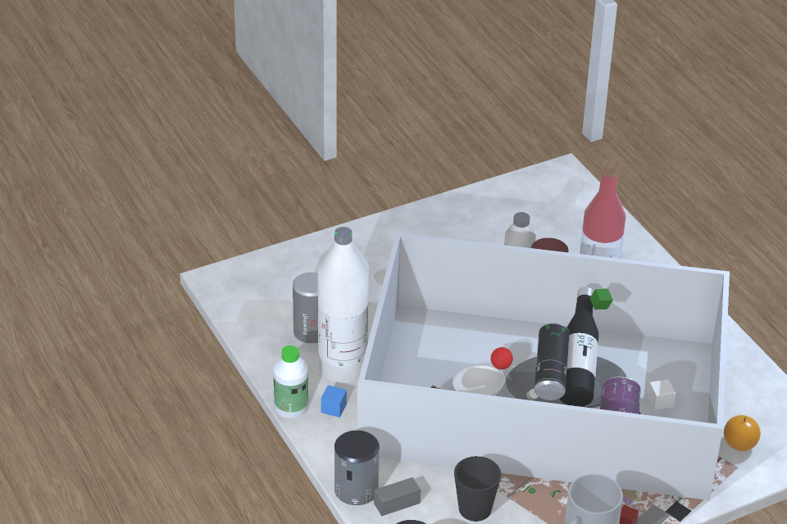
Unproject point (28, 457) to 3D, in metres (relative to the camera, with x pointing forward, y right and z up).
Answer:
(4.216, -0.800, -0.429)

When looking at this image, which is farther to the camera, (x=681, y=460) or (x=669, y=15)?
(x=669, y=15)

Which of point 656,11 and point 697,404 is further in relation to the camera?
point 656,11

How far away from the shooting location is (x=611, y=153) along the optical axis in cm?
511.0

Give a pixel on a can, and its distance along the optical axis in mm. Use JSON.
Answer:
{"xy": [356, 467], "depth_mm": 3134}

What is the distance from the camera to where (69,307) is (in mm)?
4597

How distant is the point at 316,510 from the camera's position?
161.92 inches

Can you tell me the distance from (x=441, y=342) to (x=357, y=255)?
0.316m

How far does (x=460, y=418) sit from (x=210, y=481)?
1124 mm

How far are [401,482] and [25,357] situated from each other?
154.1 centimetres

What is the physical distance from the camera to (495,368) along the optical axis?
3.411m

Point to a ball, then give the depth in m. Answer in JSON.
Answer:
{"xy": [502, 358], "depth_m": 3.387}

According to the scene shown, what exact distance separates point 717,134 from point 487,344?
188.8 cm

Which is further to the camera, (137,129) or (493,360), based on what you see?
(137,129)

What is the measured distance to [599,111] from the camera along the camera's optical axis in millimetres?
5087

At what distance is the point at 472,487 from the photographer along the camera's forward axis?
10.503 feet

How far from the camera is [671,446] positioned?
124.27 inches

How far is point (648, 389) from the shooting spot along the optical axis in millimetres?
3421

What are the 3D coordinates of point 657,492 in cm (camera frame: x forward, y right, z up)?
(322.9, 44.4, -38.7)
